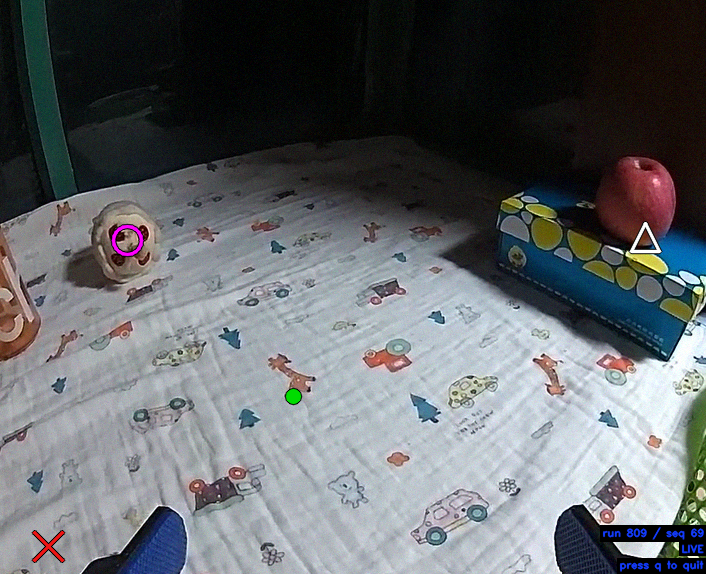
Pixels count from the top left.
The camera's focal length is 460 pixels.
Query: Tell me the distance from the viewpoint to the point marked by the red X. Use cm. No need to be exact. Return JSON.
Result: {"value_cm": 22}
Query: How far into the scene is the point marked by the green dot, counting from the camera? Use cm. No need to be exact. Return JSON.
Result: {"value_cm": 35}
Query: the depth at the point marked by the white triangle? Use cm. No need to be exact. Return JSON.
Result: {"value_cm": 37}
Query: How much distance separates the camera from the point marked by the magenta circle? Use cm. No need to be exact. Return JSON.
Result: {"value_cm": 45}
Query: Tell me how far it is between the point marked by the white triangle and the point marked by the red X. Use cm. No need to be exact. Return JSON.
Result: {"value_cm": 55}
